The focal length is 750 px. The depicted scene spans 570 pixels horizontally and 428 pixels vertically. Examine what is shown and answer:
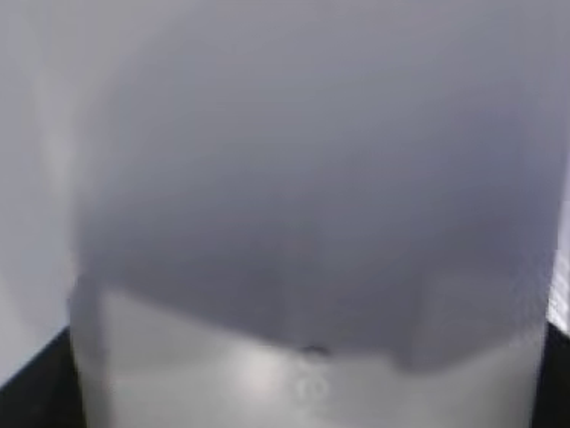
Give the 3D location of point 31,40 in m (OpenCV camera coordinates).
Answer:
(-0.049, -0.033, 0.146)

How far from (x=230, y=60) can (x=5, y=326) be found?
0.107 metres

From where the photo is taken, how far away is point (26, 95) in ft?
0.492

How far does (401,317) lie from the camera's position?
3.74 inches

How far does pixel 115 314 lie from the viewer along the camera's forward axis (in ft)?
0.321

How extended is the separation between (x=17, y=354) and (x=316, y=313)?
0.101 metres

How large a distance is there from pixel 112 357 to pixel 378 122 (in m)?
0.047

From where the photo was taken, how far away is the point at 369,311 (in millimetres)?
95

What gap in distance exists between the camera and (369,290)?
9.4 cm

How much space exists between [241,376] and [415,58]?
47mm

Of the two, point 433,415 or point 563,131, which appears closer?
point 433,415

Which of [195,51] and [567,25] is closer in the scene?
[195,51]

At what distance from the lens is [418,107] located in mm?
87

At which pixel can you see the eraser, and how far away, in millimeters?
(314, 165), 89 millimeters

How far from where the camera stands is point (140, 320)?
0.098 m

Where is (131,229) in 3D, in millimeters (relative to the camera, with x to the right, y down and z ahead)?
(-19, 2, 94)

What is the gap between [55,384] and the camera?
0.093 meters
